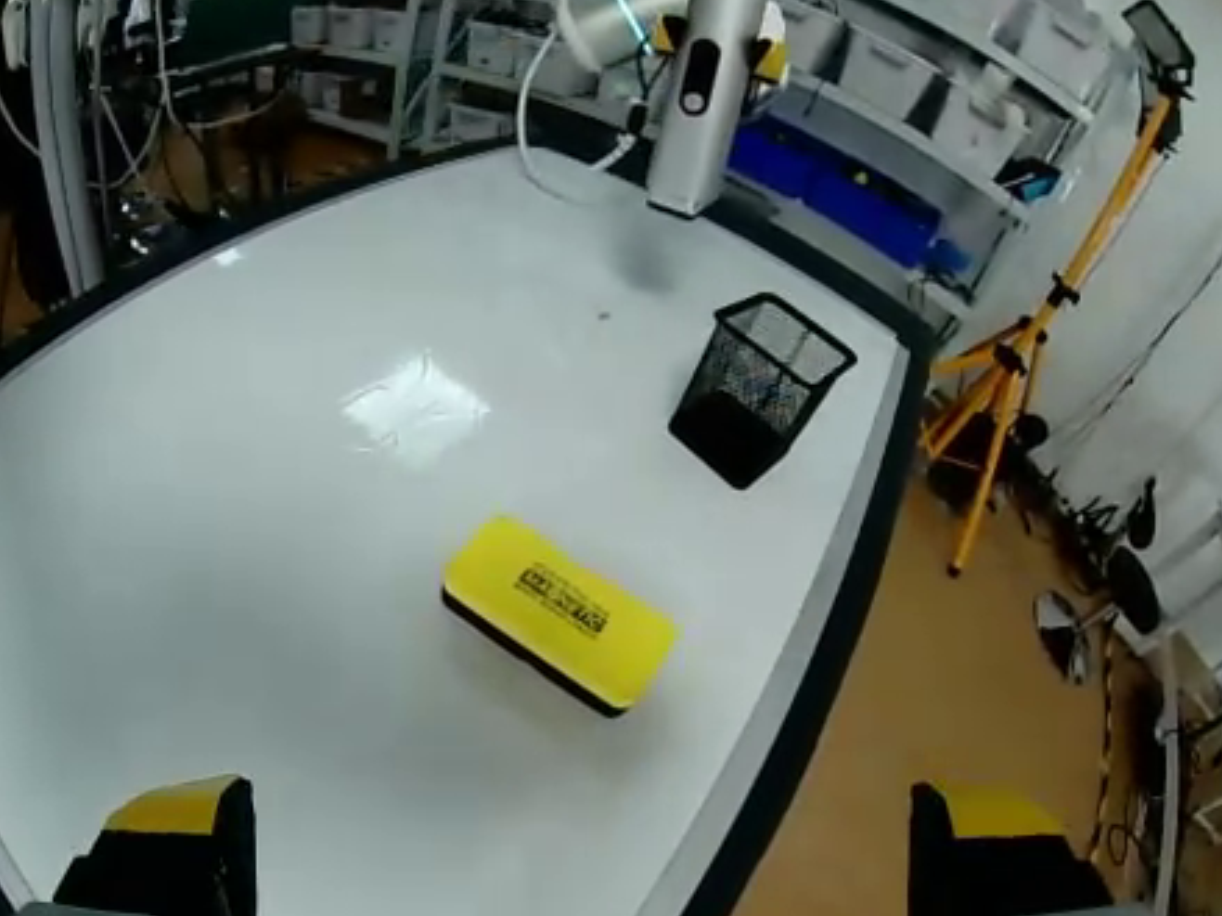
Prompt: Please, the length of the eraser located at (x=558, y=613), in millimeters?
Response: about 109 millimeters

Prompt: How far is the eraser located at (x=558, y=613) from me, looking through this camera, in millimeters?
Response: about 267 millimeters

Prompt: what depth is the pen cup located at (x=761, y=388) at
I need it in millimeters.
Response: about 330 millimeters

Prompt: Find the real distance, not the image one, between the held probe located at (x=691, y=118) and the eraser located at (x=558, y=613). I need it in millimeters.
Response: about 323 millimeters

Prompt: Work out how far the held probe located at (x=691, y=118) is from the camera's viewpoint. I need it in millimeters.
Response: about 309 millimeters

